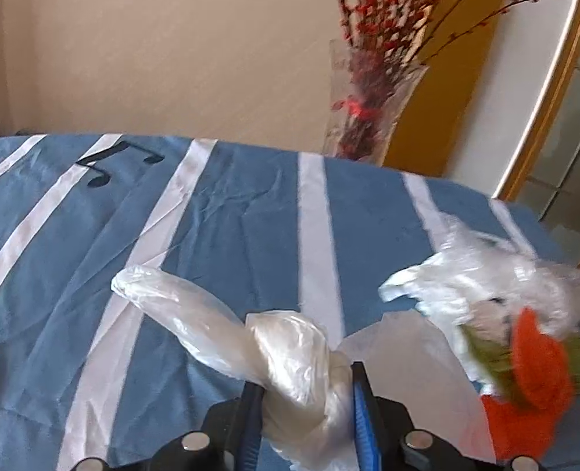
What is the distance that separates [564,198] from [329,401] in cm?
160.5

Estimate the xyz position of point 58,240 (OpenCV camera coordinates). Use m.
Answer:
(-0.193, -0.003, 0.255)

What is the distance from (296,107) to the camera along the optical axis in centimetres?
77.9

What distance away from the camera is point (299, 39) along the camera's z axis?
68.0 cm

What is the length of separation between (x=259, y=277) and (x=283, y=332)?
14.8cm

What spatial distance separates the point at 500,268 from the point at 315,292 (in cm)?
13.5

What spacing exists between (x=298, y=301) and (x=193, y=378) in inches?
3.59

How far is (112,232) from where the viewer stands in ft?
0.891

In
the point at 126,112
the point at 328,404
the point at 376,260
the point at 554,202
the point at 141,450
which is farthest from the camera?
the point at 554,202

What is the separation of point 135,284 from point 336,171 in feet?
1.026

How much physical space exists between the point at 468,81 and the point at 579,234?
1.192 meters

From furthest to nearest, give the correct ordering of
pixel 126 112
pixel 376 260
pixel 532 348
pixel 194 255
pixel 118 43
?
pixel 126 112 → pixel 118 43 → pixel 376 260 → pixel 194 255 → pixel 532 348

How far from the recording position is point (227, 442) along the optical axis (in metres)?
0.072

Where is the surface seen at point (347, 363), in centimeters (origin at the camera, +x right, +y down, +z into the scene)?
(2.0, 4.4, 11.6)

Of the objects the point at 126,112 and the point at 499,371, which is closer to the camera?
the point at 499,371

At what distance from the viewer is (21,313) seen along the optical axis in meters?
0.193

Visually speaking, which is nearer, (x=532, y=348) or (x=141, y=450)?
(x=141, y=450)

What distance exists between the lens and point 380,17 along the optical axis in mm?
362

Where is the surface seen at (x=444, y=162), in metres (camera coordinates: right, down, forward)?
(0.381, -0.193, 0.823)

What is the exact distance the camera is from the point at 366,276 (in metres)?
0.276

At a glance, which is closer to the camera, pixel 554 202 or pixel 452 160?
pixel 452 160

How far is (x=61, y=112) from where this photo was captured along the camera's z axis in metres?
0.756

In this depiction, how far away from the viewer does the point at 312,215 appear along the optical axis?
33.0 centimetres
